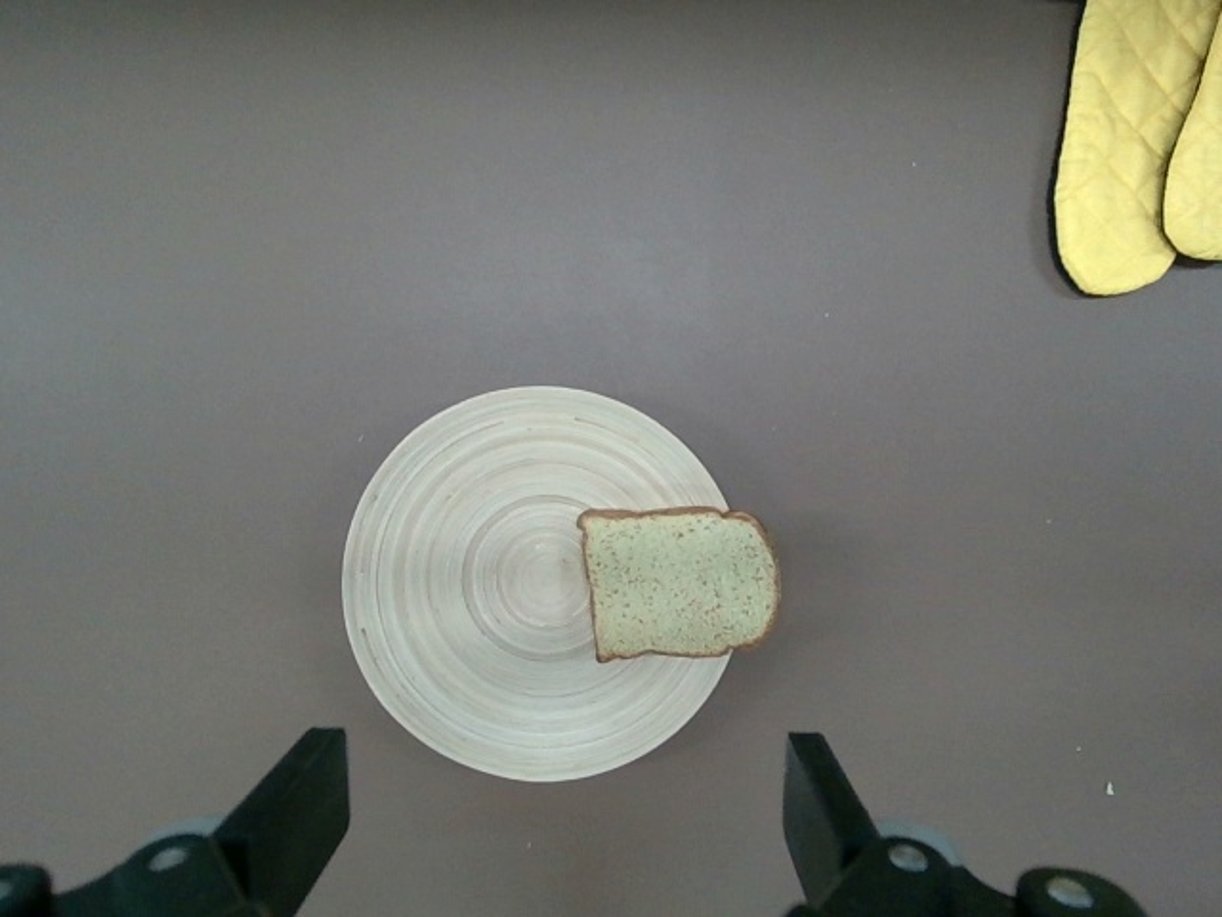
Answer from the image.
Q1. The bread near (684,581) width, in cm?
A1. 13.8 centimeters

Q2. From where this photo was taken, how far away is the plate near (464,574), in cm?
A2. 57.3 centimeters

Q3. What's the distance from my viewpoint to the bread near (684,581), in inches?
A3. 21.2 inches

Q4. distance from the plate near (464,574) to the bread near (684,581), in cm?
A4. 17.0 centimeters

